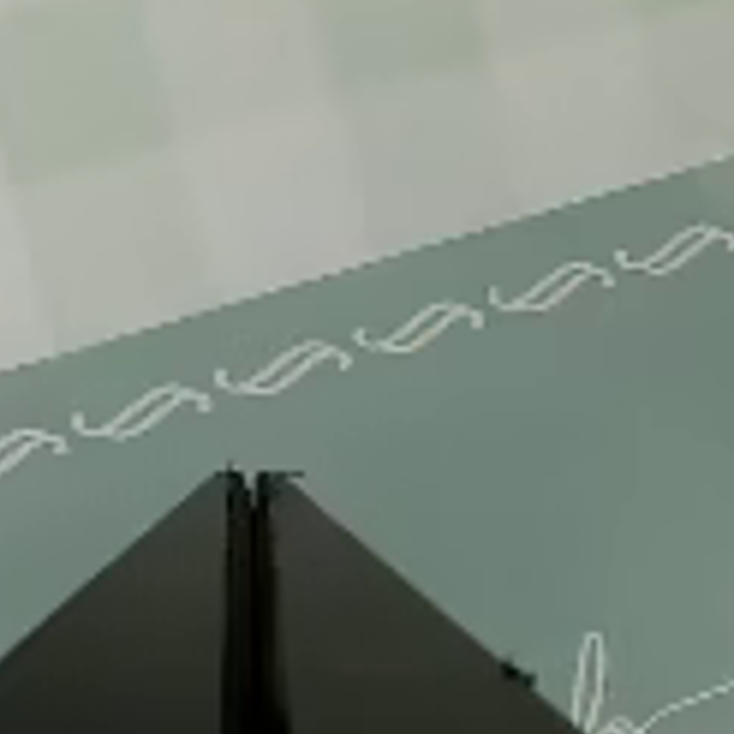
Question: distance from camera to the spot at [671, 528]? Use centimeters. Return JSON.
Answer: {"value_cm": 37.5}

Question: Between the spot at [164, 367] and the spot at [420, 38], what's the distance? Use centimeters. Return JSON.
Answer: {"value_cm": 9.8}

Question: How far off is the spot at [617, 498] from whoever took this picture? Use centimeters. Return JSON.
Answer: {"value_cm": 36.9}

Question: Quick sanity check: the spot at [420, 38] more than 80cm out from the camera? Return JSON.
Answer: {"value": false}

